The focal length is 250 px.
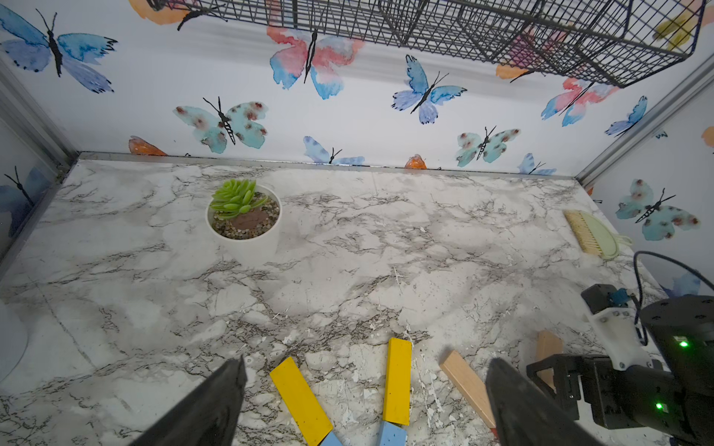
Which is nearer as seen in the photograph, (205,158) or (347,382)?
(347,382)

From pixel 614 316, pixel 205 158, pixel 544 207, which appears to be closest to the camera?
pixel 614 316

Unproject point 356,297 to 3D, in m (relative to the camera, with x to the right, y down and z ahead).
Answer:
(-0.005, 0.101, 0.383)

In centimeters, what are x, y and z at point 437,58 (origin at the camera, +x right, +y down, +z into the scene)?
(13.2, -27.0, 42.7)

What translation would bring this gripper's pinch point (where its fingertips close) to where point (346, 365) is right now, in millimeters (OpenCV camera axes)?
(-18, 121, 235)

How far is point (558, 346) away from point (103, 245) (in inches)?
27.21

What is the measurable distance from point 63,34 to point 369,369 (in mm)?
577

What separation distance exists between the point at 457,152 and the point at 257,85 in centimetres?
44.0

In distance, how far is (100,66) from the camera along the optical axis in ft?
1.181

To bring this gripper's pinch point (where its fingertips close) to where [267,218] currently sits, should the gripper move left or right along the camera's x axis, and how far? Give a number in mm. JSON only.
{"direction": "left", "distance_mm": 123}

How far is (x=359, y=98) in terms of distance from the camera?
457 mm

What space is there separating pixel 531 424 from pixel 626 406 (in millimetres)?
316

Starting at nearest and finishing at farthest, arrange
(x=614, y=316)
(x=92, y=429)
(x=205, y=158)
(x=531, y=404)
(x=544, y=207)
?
(x=531, y=404) < (x=92, y=429) < (x=614, y=316) < (x=205, y=158) < (x=544, y=207)

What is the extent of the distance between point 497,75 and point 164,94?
57.9cm

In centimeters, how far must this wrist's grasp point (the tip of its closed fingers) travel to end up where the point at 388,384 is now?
25.9

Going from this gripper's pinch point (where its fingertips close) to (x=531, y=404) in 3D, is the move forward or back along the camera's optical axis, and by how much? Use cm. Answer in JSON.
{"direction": "back", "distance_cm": 2.5}

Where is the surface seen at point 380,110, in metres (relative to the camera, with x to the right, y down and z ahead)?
(0.039, -0.211, 0.481)

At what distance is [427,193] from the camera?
54.2cm

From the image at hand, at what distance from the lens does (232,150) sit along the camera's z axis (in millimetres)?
493

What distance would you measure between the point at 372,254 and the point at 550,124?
50.8 cm

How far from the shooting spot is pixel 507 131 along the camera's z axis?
567 millimetres

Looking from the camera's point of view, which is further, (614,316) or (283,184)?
(283,184)

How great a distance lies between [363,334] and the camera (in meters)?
0.355

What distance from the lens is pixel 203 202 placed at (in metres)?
0.417

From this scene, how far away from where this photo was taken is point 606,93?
0.533 meters

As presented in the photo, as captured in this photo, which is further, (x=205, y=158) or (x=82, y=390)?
(x=205, y=158)

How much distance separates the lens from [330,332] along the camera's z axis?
13.72 inches
